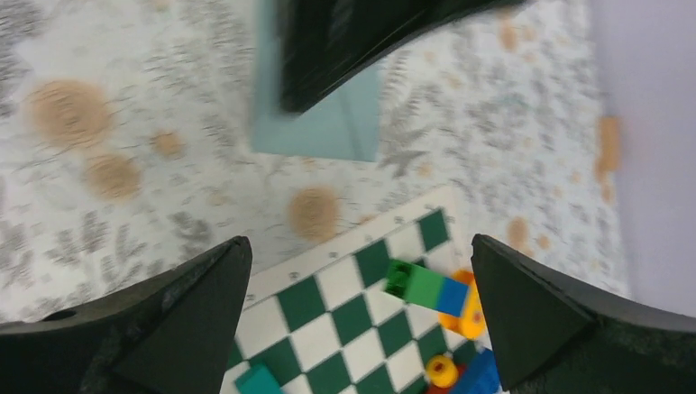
the envelope near [327, 125] depth: 0.321 m
pixel [442, 19] depth: 0.157 m
which nearer pixel [246, 196] vs pixel [491, 162]: pixel [246, 196]
pixel [480, 70] rearward offset from pixel [323, 112]: 0.089 m
range to pixel [315, 164]: 0.318 m
viewer distance to pixel [144, 59]: 0.254 m
point-to-point distance pixel [246, 196]–the envelope near [327, 125]: 0.087 m
est. distance pixel [491, 162] to pixel [480, 70]: 0.099 m
